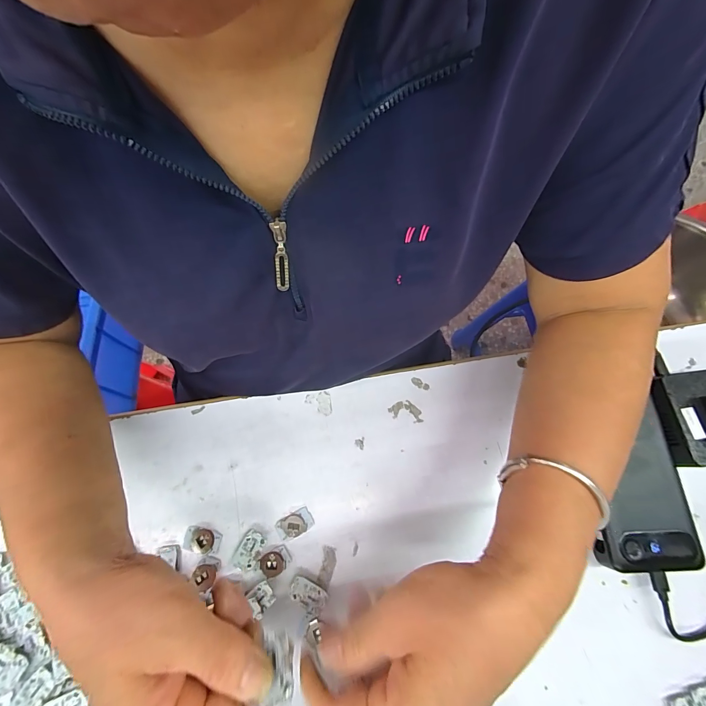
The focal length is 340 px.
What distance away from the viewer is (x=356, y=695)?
16.4 centimetres

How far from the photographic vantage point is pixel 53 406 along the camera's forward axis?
9.15 inches

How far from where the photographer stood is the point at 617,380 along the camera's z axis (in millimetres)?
208

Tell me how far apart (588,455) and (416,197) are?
17.4 cm

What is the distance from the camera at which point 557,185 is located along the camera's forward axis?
0.176 m

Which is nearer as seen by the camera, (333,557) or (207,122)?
(207,122)

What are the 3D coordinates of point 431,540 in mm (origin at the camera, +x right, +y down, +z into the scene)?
(65, 156, 279)

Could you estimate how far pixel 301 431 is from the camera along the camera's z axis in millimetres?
310

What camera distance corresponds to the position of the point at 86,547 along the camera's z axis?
184mm

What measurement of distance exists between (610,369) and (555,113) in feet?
0.492

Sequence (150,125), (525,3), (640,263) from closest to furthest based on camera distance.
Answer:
(525,3), (150,125), (640,263)

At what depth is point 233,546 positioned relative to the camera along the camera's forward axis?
280 mm

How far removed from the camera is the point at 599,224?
18.3 cm

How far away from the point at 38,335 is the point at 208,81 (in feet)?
0.756

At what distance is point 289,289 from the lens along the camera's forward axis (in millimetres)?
226

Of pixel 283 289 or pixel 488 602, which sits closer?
pixel 488 602

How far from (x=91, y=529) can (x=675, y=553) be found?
408 millimetres

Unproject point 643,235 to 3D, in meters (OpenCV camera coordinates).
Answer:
(0.165, -0.067, 0.190)

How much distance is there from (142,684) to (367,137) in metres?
0.270

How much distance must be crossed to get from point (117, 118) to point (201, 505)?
27.9 cm

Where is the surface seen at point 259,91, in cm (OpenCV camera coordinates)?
(-4.3, -11.9, 15.3)

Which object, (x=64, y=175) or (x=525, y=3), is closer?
(x=525, y=3)

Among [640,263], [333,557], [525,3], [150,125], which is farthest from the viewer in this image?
[333,557]
